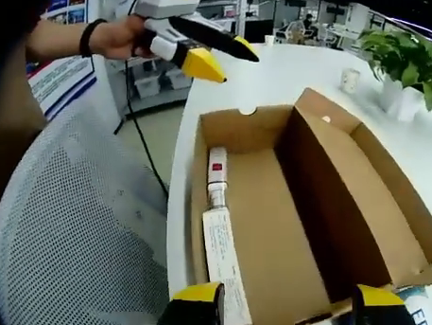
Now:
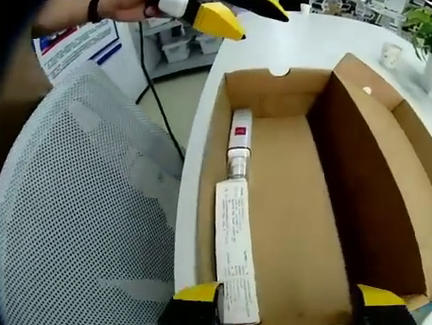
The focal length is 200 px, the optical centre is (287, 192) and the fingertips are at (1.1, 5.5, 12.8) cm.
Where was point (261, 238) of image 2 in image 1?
[245, 254]
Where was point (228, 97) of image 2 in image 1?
[204, 137]
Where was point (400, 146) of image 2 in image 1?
[359, 167]
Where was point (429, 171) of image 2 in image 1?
[390, 186]
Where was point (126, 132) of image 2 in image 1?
[116, 170]
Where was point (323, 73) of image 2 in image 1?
[286, 108]
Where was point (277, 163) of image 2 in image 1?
[251, 192]
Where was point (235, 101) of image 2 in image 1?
[211, 141]
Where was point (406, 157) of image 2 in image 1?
[365, 175]
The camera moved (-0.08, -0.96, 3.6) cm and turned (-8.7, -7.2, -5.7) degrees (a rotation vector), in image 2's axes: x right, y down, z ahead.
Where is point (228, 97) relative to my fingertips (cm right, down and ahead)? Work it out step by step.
Same point in image 1: (204, 137)
Lens distortion: too large to triangulate
Depth: about 25.6 cm
Right of the camera: about -8.6 cm
Down from the camera: about -13.8 cm
From the fingertips = (right, down, depth) - fingertips = (-8.6, -13.8, 25.6) - (1.1, 5.5, 12.8) = (-9.7, -19.3, 12.8) cm
Between the fingers? no
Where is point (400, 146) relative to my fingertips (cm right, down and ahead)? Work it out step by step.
Same point in image 1: (359, 167)
Lens distortion: too large to triangulate
Depth: about 22.4 cm
Right of the camera: about 14.6 cm
Down from the camera: about -6.0 cm
From the fingertips = (right, down, depth) - fingertips = (14.6, -6.0, 22.4) - (1.1, 5.5, 12.8) = (13.5, -11.5, 9.6) cm
Between the fingers? no
